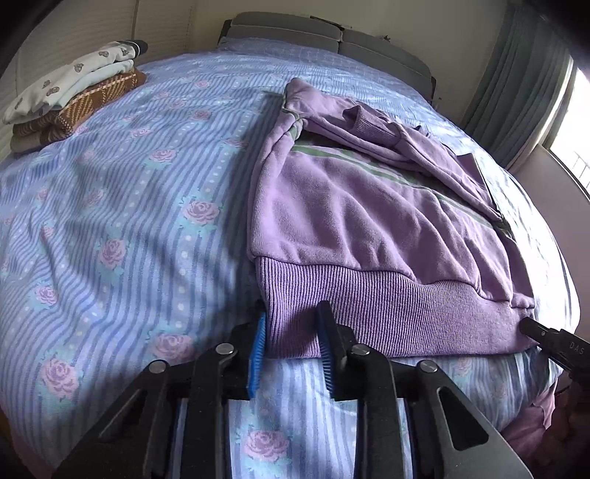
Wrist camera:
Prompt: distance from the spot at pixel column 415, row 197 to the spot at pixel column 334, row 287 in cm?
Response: 14.7cm

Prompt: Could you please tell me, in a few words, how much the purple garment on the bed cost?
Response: Can't tell from the photo.

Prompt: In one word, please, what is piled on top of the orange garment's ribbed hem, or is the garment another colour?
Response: Purple

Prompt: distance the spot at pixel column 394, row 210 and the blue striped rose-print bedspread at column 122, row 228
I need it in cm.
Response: 20.0cm

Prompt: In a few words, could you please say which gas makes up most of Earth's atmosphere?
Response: Nitrogen gas

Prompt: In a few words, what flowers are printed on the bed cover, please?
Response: Pink roses

